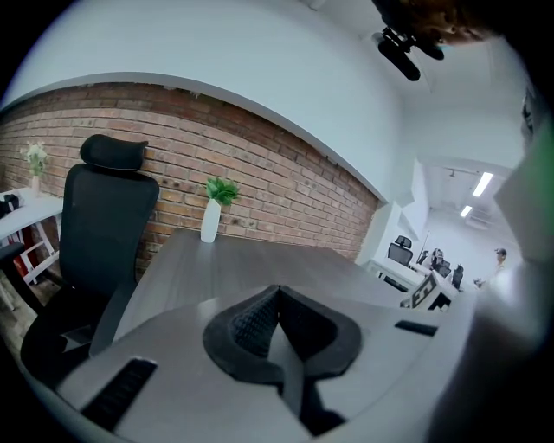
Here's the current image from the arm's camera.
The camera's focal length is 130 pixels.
Range to the surface at (386, 204)? Answer in cm. Number only.
130

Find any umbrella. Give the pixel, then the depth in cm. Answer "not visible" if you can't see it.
not visible

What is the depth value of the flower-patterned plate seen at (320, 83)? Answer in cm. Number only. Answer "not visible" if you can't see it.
not visible

Let me know the depth of the plant seen at (210, 221). Answer in cm. Number only. Answer "not visible" if you can't see it.
55

How far away does the surface at (329, 170) sit from the point where this was shot? Answer in cm. Number only.
91

